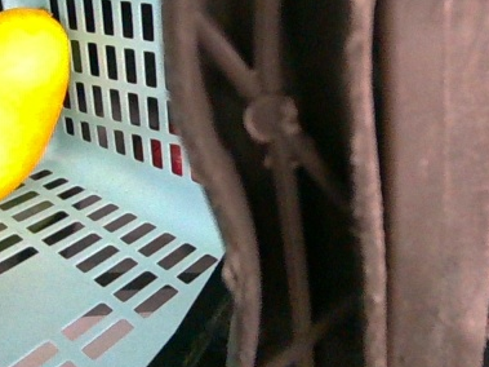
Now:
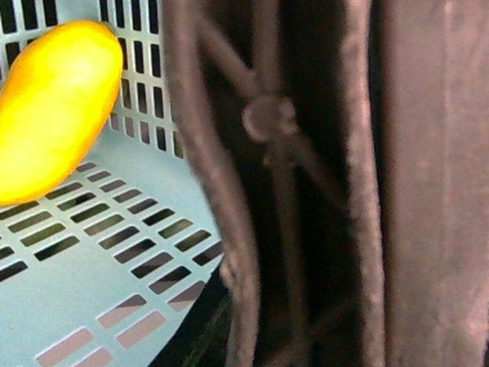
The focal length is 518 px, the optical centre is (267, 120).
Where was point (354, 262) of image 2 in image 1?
on the gripper
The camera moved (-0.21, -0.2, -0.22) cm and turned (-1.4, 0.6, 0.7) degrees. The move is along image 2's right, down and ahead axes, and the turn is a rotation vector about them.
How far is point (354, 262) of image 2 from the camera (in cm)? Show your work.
Same point in image 1: it moves with the camera, so can't triangulate
Depth ≈ 5.9 cm
